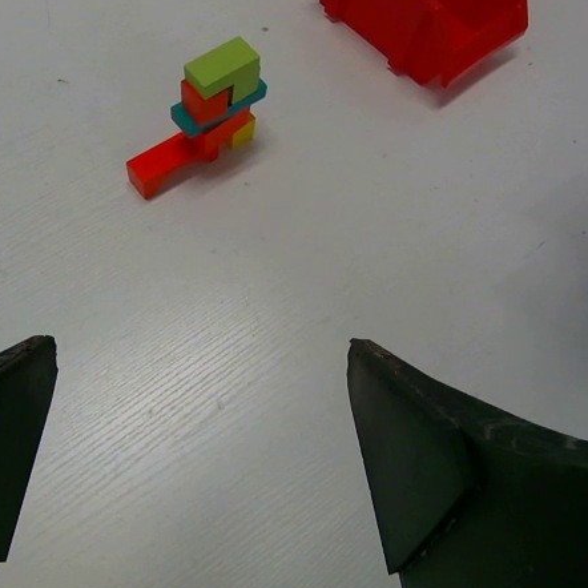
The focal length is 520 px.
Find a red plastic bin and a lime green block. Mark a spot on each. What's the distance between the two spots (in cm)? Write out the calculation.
Red plastic bin: at (435, 20), depth ≈ 43.5 cm
Lime green block: at (232, 65), depth ≈ 36.4 cm
Difference in the image plane ≈ 18.7 cm
Depth difference = 43.5 − 36.4 = 7.1 cm
Total distance = √(difference in the image plane² + depth difference²) = √(18.7² + 7.1²) = 20.0 cm
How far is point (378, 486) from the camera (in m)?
0.120
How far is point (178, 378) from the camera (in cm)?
37.3
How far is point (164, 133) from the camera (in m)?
0.460
